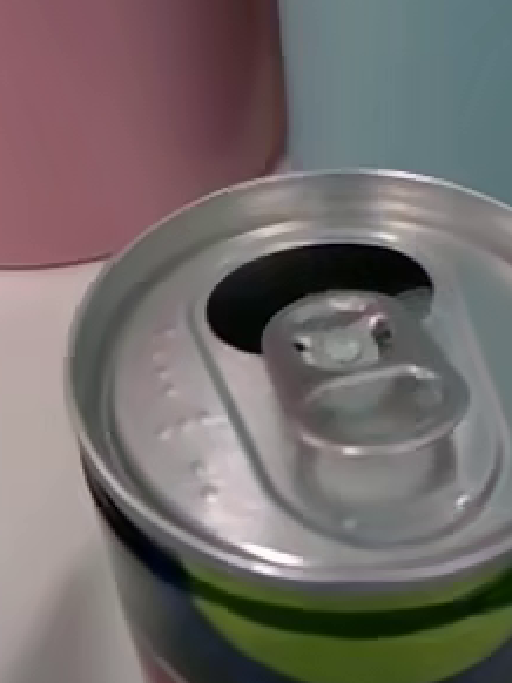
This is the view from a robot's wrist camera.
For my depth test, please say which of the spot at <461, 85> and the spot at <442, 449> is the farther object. The spot at <461, 85>.
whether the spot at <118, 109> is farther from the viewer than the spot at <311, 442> Yes.
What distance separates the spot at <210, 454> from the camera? 8.2 centimeters.
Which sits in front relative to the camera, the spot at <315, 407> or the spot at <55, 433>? The spot at <315, 407>.
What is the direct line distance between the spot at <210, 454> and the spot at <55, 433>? 14.4 centimeters.
